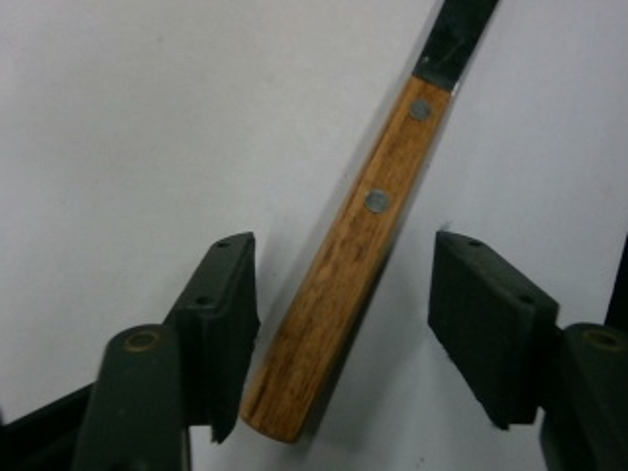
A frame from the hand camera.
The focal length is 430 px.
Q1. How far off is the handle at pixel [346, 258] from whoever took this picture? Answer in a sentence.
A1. The depth of the handle at pixel [346, 258] is 10.6 centimetres.

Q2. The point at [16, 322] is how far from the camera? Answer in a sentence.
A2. In this image, the depth of the point at [16, 322] is roughly 11.4 centimetres.

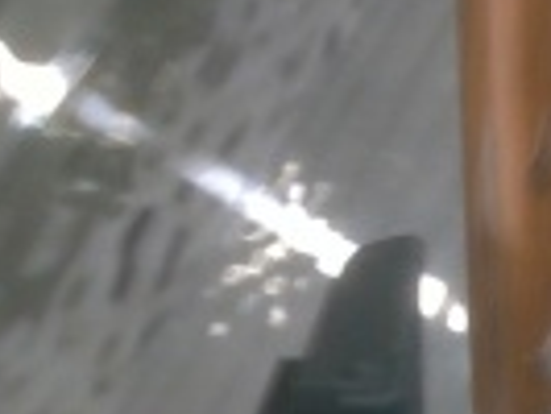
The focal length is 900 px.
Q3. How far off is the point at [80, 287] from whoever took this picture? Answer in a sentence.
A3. The depth of the point at [80, 287] is 20.0 centimetres.

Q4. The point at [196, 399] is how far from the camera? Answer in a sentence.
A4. In this image, the depth of the point at [196, 399] is roughly 18.6 centimetres.

